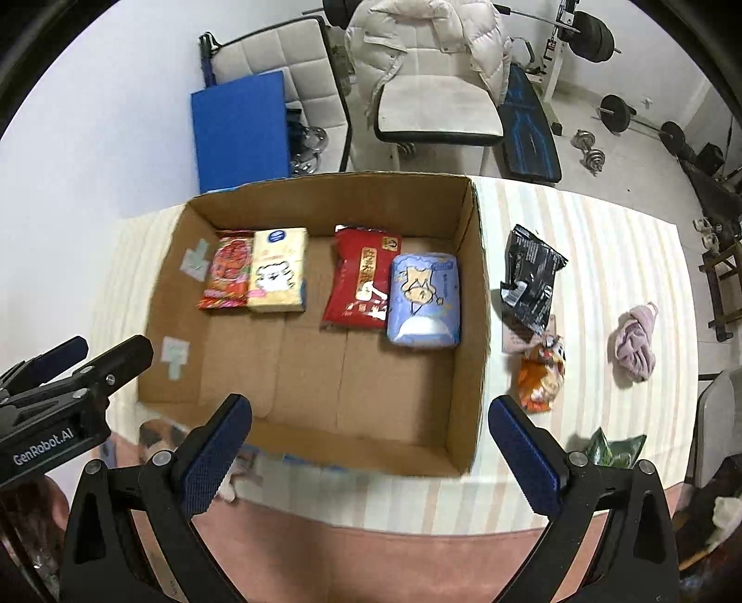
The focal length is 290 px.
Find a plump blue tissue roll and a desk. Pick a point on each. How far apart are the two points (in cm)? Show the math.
Plump blue tissue roll: pixel (425, 302), depth ≈ 27.9 cm
Desk: pixel (603, 260), depth ≈ 29.0 cm
Difference in the image plane ≈ 27.6 cm
Depth difference = 29.0 - 27.9 = 1.1 cm
Distance = √(difference in the image plane² + depth difference²) = √(27.6² + 1.1²) = 27.6 cm
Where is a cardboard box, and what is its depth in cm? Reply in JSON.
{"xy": [469, 325], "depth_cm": 23.8}
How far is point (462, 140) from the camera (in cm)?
74.4
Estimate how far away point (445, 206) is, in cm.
26.8
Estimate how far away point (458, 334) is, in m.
0.262
